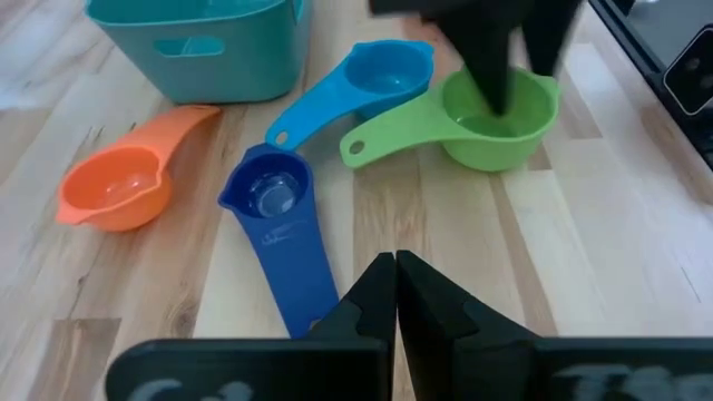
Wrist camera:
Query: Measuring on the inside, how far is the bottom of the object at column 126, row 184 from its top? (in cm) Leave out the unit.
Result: 2
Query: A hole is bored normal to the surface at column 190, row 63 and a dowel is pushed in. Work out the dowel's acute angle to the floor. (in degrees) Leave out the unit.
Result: 8
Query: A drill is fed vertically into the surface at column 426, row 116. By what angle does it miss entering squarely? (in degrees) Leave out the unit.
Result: 11
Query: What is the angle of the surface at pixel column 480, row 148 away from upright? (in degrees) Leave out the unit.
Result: 9
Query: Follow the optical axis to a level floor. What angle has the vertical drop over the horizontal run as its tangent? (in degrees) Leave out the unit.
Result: 55
